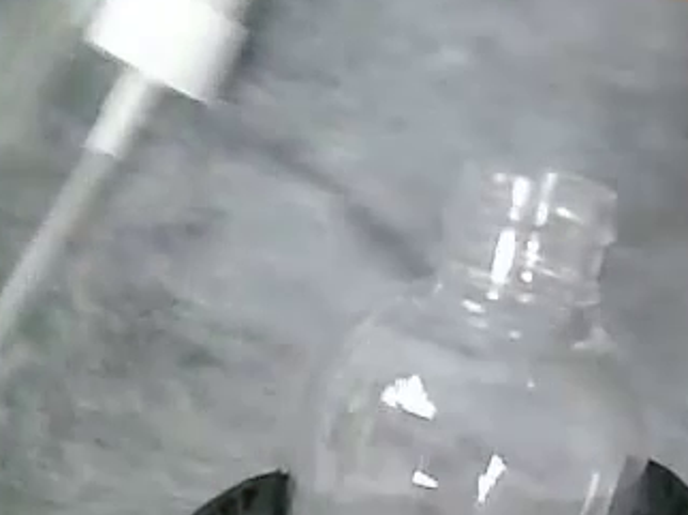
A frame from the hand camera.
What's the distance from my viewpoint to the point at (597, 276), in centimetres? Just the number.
20.4
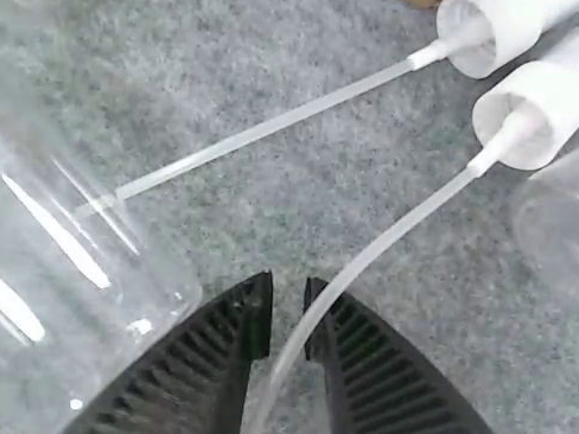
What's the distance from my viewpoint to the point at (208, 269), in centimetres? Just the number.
13.9
